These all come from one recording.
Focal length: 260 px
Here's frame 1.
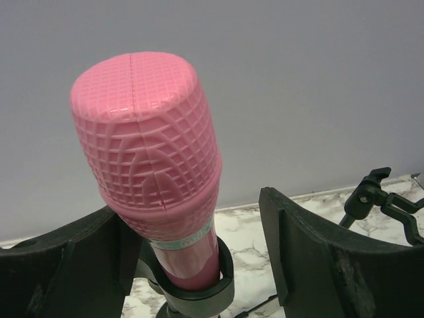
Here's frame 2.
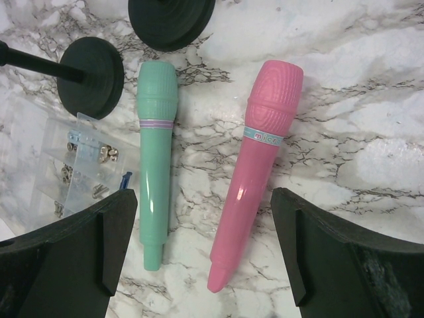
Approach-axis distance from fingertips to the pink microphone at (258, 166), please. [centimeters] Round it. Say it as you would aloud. six centimetres
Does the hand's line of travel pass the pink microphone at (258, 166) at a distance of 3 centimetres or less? no
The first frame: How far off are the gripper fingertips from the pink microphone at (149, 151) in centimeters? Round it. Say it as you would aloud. nine centimetres
